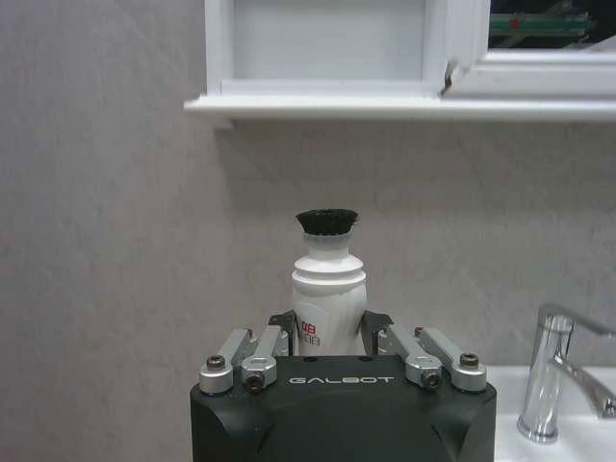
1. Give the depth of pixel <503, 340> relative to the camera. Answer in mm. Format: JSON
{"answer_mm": 601}
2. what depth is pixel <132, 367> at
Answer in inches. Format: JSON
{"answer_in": 24.0}
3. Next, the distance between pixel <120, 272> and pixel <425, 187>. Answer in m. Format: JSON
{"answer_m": 0.487}
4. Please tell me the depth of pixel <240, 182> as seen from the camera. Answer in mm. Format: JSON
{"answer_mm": 567}
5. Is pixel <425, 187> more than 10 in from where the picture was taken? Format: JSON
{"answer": true}
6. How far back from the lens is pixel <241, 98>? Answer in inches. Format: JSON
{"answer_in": 17.3}
